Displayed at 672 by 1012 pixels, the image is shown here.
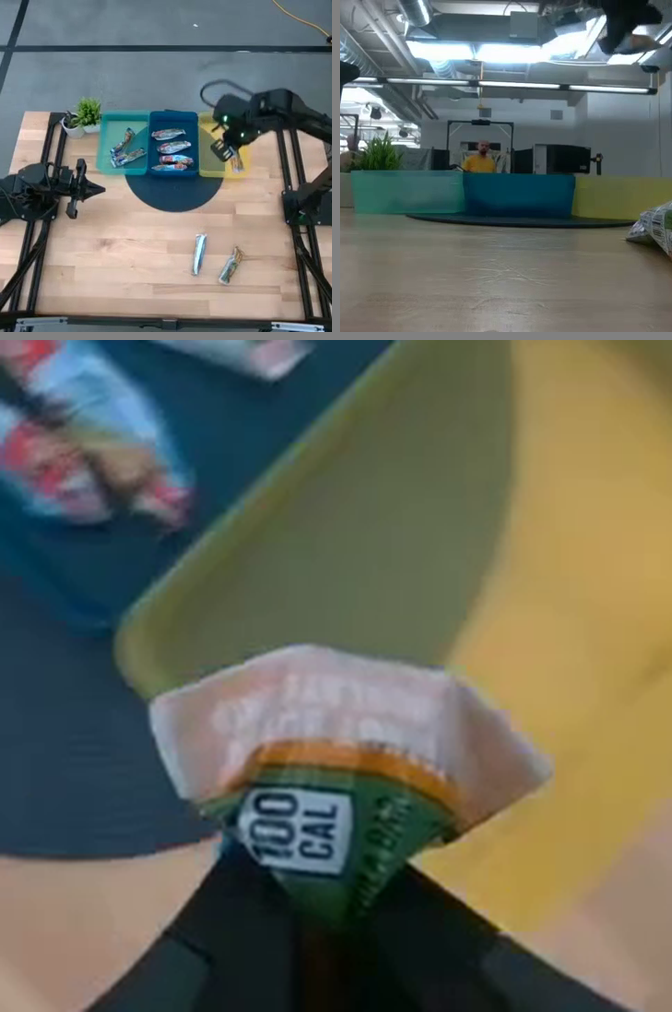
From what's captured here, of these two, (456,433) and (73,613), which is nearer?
(73,613)

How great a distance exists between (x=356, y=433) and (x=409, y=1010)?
352 mm

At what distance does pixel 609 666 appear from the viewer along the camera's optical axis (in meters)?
0.42

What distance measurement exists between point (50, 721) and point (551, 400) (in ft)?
0.87

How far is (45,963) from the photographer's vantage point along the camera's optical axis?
372 millimetres

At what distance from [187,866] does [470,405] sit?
24.0cm

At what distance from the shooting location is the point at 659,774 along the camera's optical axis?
15.16 inches

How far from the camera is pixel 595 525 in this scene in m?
0.42

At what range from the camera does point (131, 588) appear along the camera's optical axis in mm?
384

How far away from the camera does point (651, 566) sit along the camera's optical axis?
424 mm

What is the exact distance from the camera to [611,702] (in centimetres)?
41.7

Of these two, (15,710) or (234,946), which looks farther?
(15,710)

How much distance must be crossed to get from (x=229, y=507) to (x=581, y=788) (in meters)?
0.19

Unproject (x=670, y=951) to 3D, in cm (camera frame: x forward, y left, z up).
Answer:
(41.5, -14.5, -12.2)

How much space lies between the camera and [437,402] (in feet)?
1.35

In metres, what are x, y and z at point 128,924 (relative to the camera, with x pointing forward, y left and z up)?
(0.379, 0.091, -0.109)

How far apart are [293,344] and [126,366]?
0.07m

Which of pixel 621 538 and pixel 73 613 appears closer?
pixel 73 613

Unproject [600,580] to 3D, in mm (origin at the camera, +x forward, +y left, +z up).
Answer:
(420, -114, 42)

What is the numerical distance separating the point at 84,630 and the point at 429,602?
15.2cm

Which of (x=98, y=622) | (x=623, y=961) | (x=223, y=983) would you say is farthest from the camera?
(x=623, y=961)

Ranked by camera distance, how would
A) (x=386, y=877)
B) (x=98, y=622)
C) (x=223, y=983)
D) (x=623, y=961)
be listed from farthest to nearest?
(x=623, y=961) > (x=98, y=622) > (x=386, y=877) > (x=223, y=983)

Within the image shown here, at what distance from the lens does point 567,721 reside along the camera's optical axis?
413 millimetres
